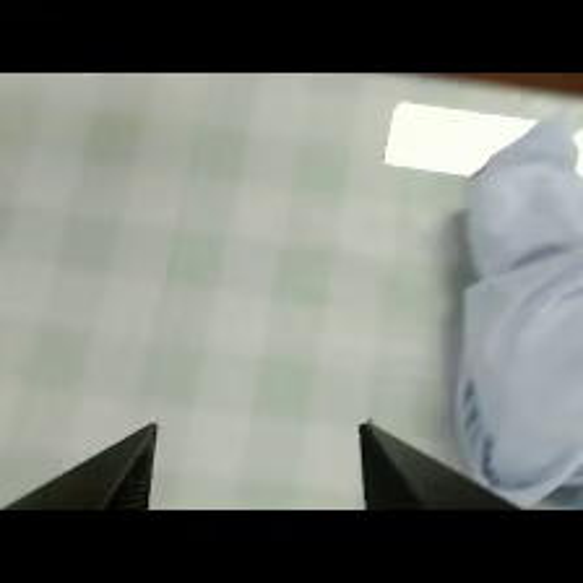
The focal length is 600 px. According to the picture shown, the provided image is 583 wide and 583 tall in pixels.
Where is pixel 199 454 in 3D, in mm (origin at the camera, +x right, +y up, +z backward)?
(-35, -85, -388)

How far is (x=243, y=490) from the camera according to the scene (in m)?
0.38

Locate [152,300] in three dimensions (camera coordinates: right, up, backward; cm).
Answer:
(-6.9, 1.6, -40.9)

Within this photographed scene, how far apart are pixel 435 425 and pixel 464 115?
228 mm

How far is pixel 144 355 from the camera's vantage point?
0.40 m

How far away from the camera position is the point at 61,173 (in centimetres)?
42.8

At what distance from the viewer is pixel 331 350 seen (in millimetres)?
404

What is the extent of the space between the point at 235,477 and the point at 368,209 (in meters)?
0.21

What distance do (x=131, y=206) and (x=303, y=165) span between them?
127 millimetres

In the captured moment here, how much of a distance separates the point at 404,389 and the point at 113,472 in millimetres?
283

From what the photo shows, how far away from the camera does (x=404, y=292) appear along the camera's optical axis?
0.41 metres

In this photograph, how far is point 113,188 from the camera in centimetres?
42.6

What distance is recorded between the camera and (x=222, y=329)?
1.332 ft

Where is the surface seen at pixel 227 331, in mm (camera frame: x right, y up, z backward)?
(-17, -5, -406)

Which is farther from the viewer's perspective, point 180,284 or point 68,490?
point 180,284

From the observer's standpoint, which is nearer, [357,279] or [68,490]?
[68,490]

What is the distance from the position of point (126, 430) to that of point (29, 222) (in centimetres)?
16.1

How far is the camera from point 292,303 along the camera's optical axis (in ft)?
1.35

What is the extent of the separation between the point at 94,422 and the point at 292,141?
24.2 cm

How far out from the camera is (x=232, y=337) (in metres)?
0.41

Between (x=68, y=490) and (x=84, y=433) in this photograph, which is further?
(x=84, y=433)
